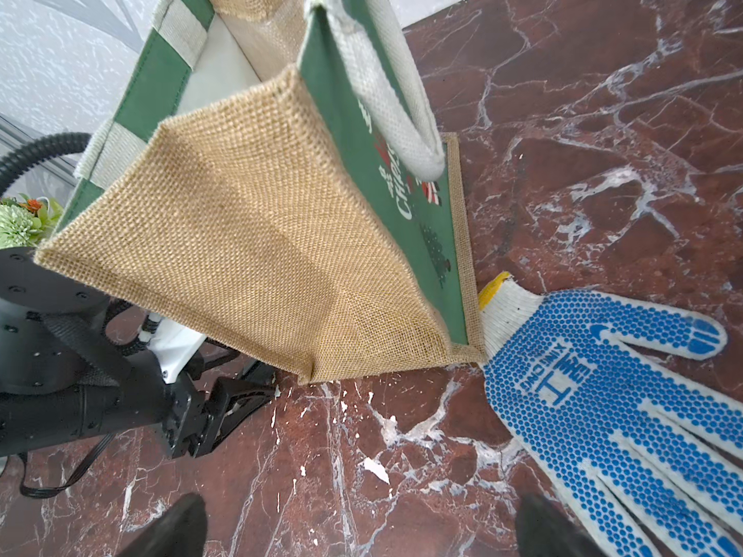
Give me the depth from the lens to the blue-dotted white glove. approx. 242 millimeters
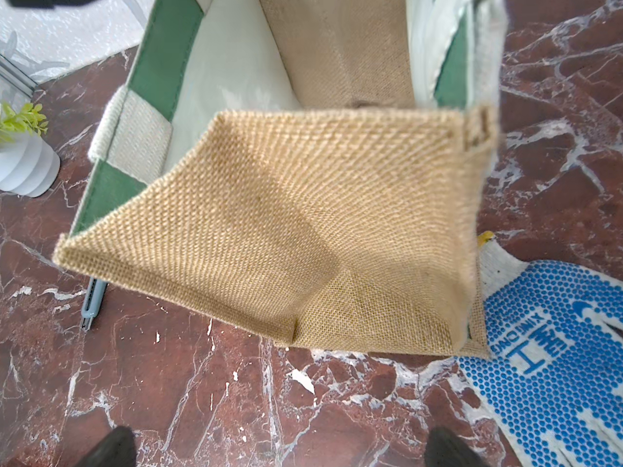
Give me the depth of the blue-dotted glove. approx. 226 millimeters
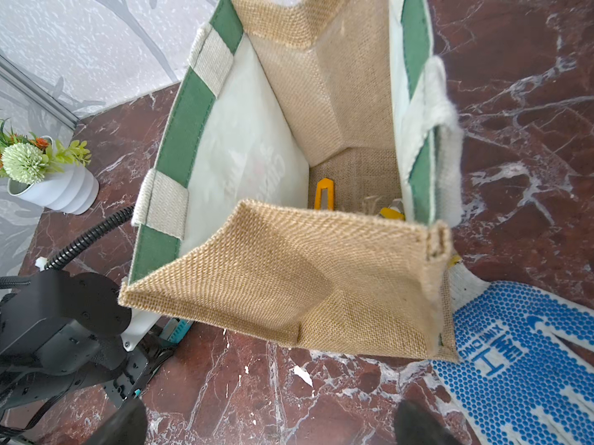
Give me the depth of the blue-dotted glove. approx. 234 millimeters
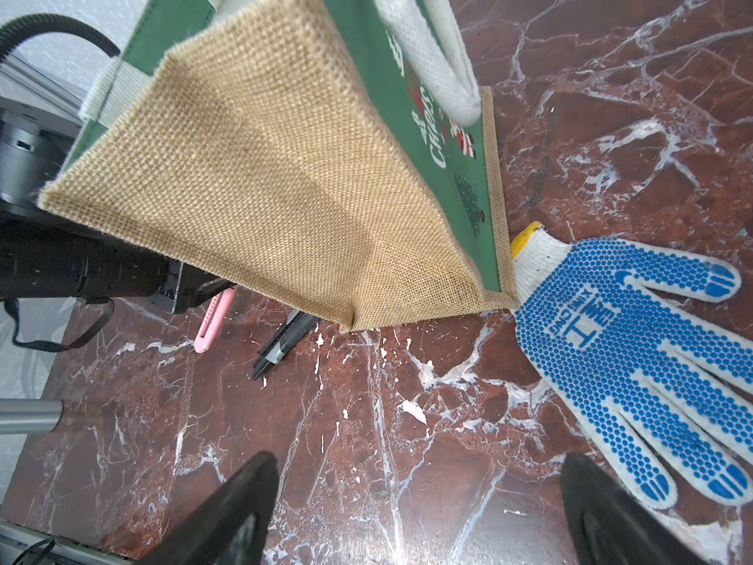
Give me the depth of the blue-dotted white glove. approx. 236 millimeters
